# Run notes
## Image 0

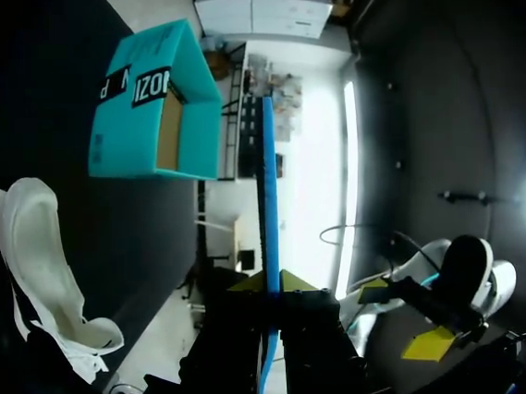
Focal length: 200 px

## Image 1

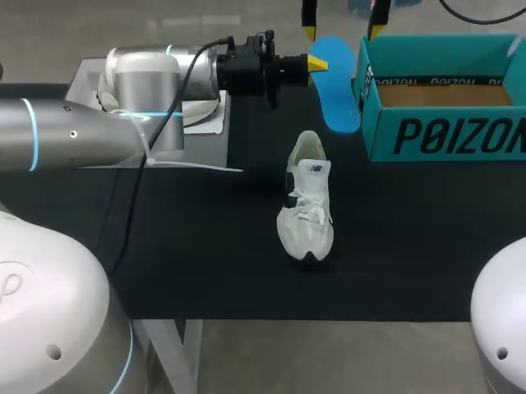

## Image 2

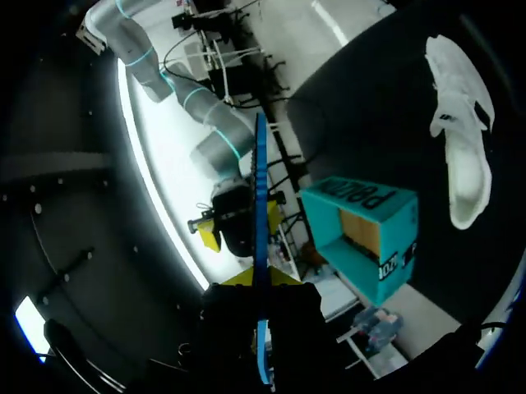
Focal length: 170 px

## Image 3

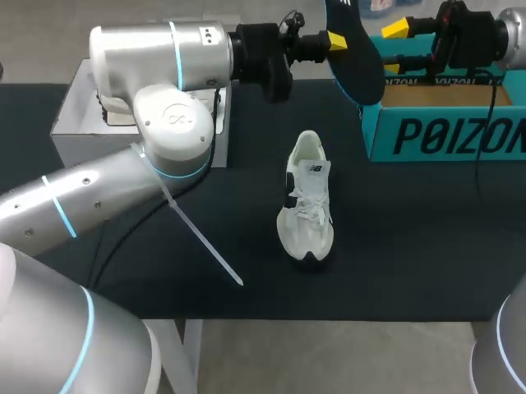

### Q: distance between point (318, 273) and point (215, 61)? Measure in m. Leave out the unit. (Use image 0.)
3.94

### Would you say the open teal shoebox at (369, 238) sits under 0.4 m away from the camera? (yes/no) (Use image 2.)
No.

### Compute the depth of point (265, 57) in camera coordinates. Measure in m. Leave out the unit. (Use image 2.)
1.93

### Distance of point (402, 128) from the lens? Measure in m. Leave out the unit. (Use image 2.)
0.26

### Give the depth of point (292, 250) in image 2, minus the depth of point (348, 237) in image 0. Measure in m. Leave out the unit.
0.84

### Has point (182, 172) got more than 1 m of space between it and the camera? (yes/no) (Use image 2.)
Yes.

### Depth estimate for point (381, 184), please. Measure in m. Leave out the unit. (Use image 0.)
2.78

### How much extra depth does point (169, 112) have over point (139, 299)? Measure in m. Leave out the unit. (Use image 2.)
0.56

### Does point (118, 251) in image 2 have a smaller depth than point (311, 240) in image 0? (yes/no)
Yes.

